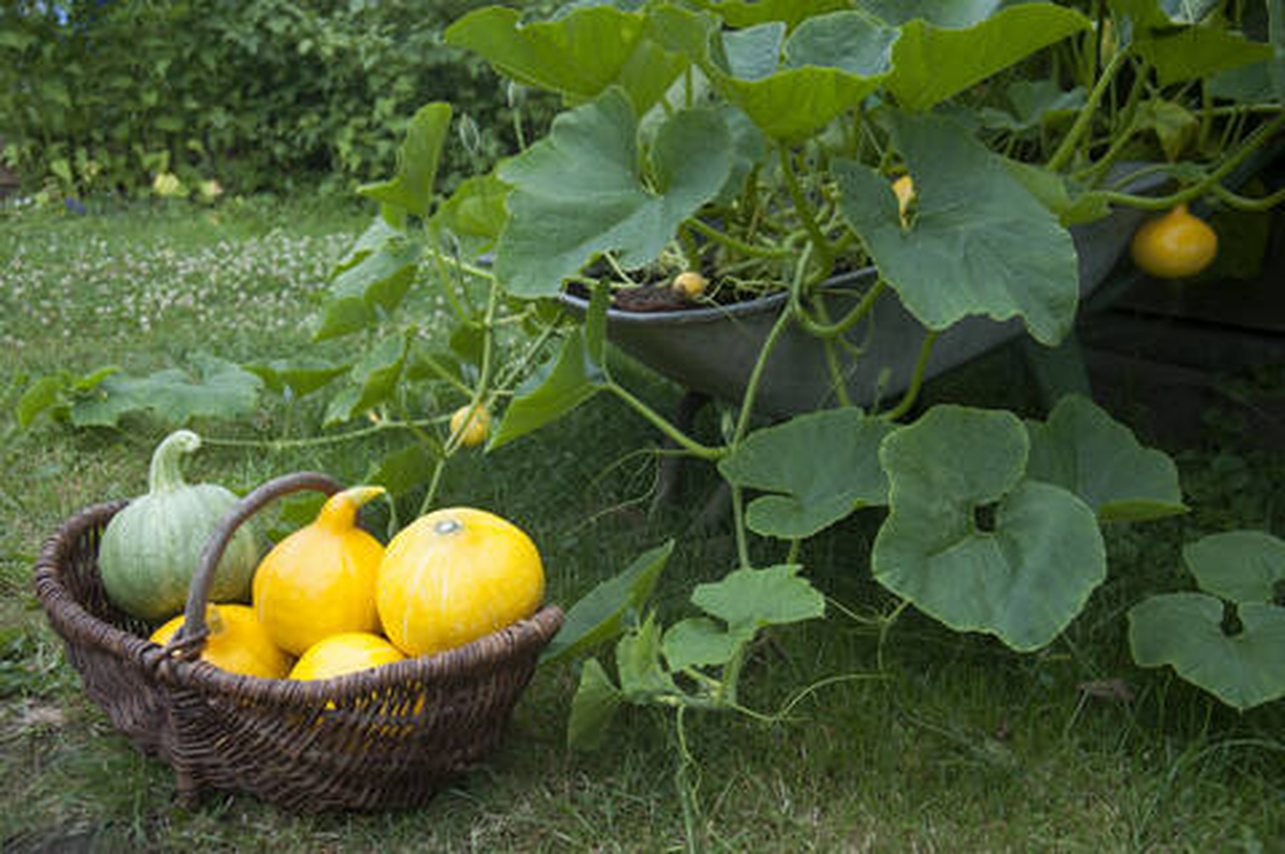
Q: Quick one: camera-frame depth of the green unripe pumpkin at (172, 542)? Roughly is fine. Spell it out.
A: One hundred eighty centimetres.
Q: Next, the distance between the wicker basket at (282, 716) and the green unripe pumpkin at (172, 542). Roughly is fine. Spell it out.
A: Twenty-nine centimetres.
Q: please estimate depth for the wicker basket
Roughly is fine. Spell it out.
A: One hundred sixty centimetres.
